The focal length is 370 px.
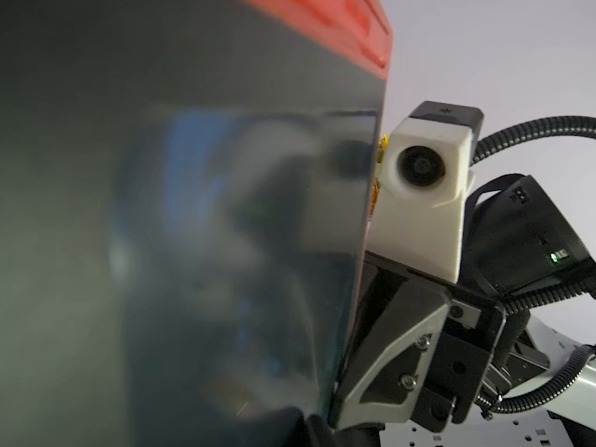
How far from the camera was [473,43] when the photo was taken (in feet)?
2.193

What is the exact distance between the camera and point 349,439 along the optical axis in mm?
502

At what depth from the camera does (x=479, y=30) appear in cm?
66.2

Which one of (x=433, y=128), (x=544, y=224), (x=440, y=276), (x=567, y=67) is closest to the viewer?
(x=433, y=128)

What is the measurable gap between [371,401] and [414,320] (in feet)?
0.137

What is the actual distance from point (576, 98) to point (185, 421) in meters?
0.789

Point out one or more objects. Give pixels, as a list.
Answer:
- dark screen (121, 241)

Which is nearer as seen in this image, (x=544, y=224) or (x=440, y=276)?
(x=440, y=276)

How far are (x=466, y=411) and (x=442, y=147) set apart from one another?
5.40 inches

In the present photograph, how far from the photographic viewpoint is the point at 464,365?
225 mm

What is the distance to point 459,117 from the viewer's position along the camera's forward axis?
209mm

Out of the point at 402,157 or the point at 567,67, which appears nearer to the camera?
the point at 402,157

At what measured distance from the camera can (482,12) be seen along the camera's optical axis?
0.655 metres

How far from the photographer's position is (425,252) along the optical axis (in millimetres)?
216

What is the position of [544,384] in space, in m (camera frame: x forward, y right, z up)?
(0.341, 0.199, -0.124)

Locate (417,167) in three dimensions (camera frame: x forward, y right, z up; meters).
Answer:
(0.198, 0.058, 0.027)

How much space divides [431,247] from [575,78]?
24.38 inches

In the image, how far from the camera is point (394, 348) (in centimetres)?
18.0
